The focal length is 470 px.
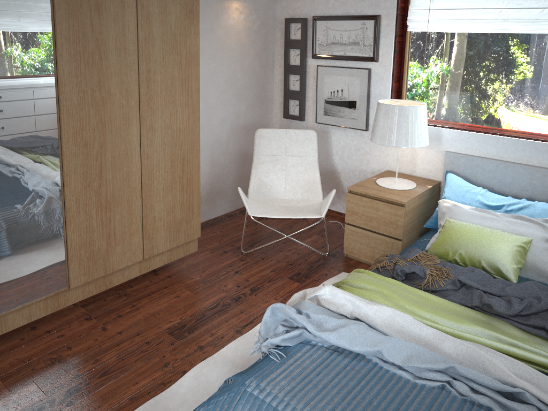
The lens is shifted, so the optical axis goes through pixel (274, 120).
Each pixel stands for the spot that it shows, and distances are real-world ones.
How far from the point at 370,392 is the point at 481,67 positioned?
241 cm

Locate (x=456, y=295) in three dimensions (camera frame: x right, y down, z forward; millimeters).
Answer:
(833, 795, 2129)

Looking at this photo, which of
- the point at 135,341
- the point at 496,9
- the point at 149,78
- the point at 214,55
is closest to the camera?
the point at 135,341

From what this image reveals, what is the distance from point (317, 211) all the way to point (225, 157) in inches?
41.2

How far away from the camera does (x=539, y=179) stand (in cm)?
299

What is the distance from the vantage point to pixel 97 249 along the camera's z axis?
2.48 metres

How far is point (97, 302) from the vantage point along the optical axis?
269 centimetres

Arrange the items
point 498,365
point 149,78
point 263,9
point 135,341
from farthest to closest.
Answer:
point 263,9, point 149,78, point 135,341, point 498,365

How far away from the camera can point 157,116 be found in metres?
2.67

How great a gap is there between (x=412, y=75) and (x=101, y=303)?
2.67 meters

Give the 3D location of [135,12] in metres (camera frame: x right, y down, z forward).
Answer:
(-0.74, -0.57, 2.47)

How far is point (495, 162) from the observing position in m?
3.15

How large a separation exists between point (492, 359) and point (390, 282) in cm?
62

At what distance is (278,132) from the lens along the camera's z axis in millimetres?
3763

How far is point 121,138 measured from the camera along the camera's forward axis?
251cm

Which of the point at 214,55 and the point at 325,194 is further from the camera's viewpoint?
the point at 325,194

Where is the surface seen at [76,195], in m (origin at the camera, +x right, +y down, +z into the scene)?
(-0.99, 0.37, 2.35)

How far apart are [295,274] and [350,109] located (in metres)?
1.43

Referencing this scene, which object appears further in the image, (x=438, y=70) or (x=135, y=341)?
(x=438, y=70)

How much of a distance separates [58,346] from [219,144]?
1957 millimetres

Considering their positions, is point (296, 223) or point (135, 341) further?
point (296, 223)

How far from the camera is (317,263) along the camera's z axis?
3211 mm

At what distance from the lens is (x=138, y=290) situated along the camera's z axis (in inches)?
111
